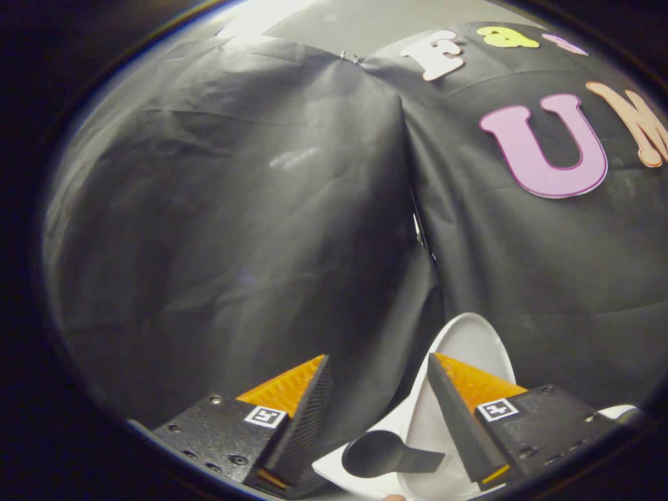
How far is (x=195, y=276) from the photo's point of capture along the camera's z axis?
10.76 inches

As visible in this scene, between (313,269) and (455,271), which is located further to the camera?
(455,271)

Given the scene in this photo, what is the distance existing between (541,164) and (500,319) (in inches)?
15.80

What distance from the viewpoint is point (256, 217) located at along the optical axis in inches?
13.38

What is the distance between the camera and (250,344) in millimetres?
271

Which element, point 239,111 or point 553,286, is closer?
point 553,286

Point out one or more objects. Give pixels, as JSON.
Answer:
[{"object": "pale ceiling strip", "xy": [346, 15]}, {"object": "white toilet lid", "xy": [469, 342]}]

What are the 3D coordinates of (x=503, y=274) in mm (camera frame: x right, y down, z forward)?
(345, 57, 364)

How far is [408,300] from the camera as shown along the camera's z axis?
16.23 inches

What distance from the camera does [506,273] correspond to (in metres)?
0.357

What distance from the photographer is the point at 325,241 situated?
0.366 meters

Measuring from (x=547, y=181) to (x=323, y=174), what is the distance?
457 mm

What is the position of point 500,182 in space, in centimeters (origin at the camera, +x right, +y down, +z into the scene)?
(34.6, -17.5, 36.1)

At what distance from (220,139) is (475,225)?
0.577 m

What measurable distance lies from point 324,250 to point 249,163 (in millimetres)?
234

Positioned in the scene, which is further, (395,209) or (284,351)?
(395,209)

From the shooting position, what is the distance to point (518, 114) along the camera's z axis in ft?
0.921

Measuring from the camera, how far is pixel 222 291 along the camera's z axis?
0.285 meters
